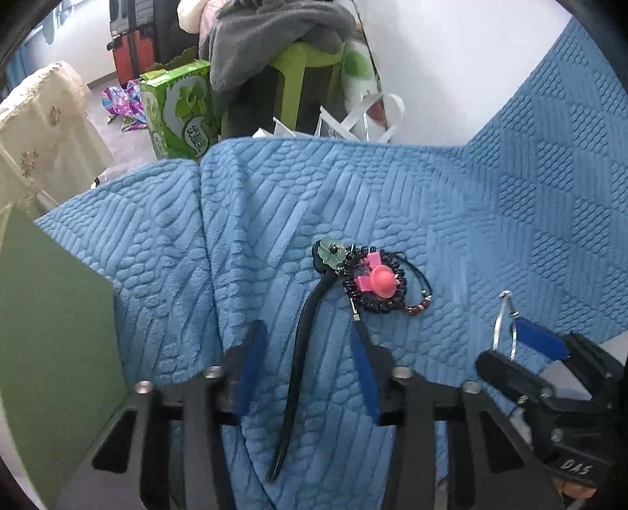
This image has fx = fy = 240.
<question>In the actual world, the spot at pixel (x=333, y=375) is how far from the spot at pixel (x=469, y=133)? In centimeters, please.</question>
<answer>About 48.5 centimeters.</answer>
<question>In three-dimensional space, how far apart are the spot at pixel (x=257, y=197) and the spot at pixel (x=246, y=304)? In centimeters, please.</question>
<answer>I'd say 8.9 centimeters.</answer>
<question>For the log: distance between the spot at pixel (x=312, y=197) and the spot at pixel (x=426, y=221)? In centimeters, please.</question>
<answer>Straight line: 11.9 centimeters.</answer>
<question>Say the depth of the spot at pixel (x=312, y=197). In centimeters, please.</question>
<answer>Maybe 19.9 centimeters.</answer>
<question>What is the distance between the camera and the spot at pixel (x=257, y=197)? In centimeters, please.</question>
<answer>Maybe 18.9 centimeters.</answer>
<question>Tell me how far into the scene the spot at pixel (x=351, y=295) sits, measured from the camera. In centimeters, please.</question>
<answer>About 16.2 centimeters from the camera.</answer>
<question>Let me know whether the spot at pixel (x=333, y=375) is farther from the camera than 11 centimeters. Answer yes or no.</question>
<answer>yes</answer>
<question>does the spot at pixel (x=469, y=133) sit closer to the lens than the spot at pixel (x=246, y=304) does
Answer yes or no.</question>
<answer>no</answer>
